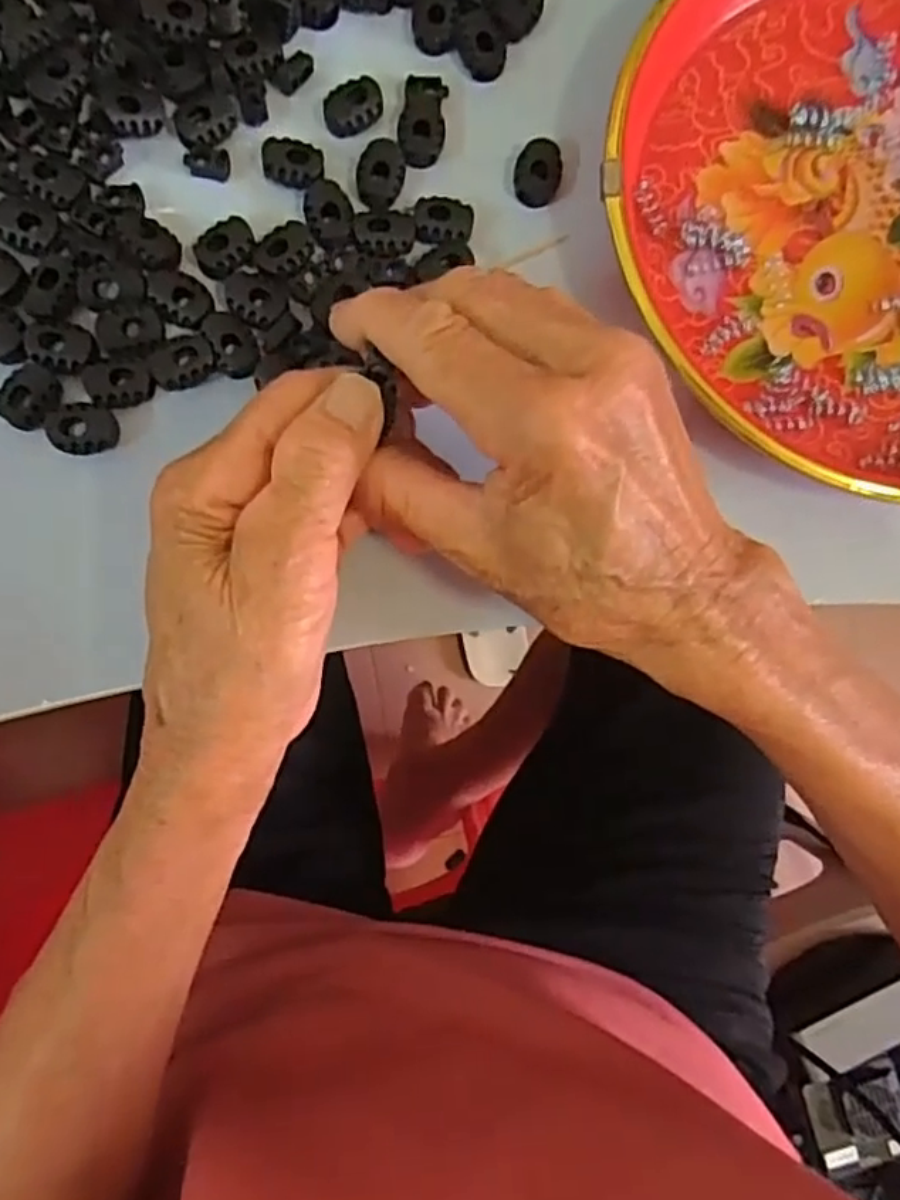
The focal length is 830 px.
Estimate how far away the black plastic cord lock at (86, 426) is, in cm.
27.3
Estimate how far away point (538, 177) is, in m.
0.295
